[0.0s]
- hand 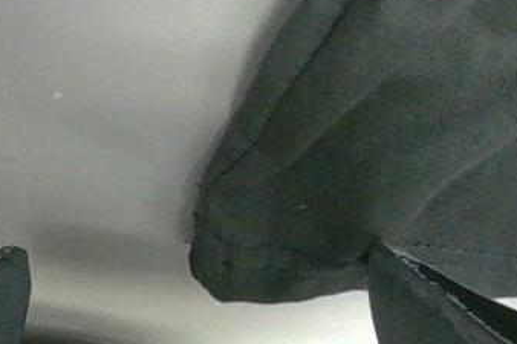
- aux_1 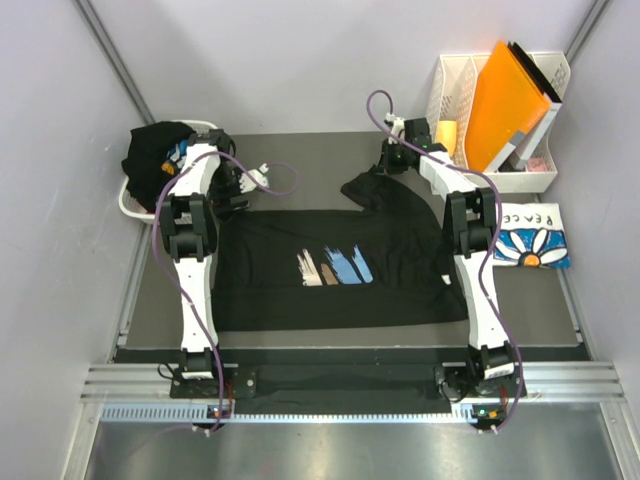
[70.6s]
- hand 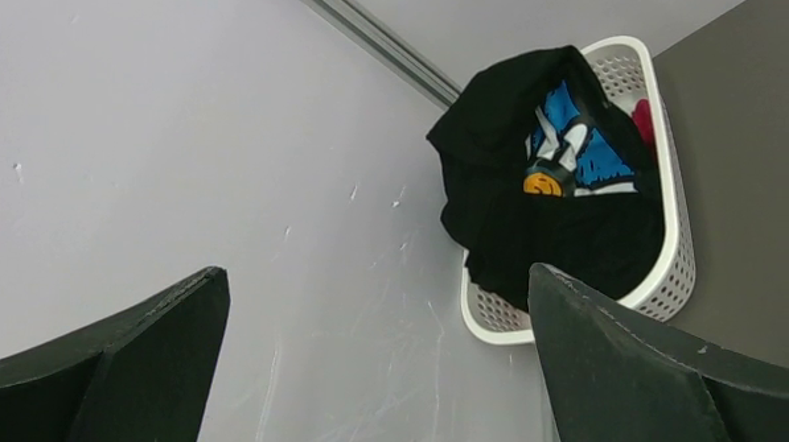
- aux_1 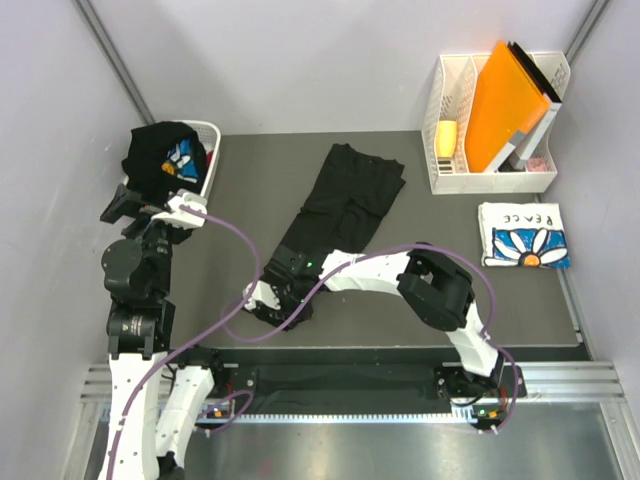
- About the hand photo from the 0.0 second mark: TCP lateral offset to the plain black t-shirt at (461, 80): right: 5cm
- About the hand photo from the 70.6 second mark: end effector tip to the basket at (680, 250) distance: 38cm
